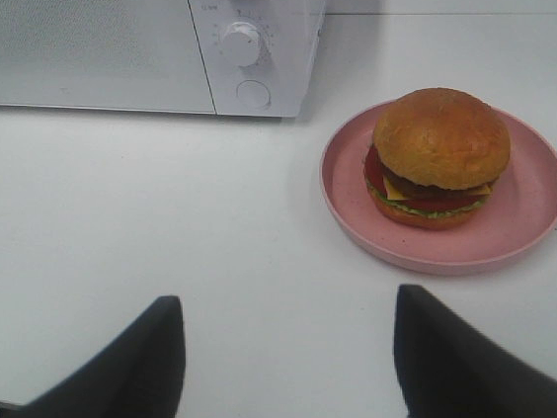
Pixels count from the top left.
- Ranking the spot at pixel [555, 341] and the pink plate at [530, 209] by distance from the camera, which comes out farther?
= pink plate at [530, 209]
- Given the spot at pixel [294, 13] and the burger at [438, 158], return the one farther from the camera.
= spot at pixel [294, 13]
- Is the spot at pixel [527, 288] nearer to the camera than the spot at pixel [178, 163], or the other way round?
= spot at pixel [527, 288]
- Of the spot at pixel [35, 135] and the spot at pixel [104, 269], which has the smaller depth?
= spot at pixel [104, 269]
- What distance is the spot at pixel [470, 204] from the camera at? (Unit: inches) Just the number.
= 15.5
